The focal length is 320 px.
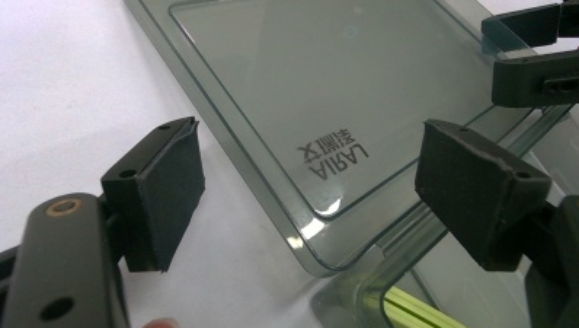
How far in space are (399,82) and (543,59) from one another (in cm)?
6.2

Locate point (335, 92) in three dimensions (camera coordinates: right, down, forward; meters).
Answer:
(0.020, -0.032, 0.141)

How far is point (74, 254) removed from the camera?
48mm

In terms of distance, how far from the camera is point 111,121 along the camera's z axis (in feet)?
0.354

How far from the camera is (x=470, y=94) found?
0.178m

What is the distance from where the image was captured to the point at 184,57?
0.398 ft

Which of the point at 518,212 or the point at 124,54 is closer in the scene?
the point at 518,212

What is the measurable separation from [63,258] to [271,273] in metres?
0.073

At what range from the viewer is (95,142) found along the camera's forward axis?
0.104 metres

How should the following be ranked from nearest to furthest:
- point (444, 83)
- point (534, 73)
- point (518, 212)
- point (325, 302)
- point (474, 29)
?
point (518, 212) < point (325, 302) < point (534, 73) < point (444, 83) < point (474, 29)

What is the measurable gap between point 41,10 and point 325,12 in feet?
0.404

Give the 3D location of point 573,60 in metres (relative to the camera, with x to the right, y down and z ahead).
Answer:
(0.123, -0.045, 0.136)

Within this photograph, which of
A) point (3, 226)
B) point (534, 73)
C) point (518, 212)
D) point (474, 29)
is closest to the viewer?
point (518, 212)

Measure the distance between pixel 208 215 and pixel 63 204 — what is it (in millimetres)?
53

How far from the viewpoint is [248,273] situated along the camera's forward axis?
107 millimetres

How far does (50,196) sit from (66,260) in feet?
0.198

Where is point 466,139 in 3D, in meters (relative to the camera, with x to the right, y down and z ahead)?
(0.044, -0.006, 0.078)

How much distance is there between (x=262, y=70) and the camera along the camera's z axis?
0.439 feet

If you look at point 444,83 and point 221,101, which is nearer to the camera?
point 221,101

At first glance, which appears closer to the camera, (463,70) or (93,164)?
(93,164)

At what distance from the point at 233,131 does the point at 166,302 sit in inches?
2.29

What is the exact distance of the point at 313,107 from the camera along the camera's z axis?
0.418ft

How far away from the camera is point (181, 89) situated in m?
0.123
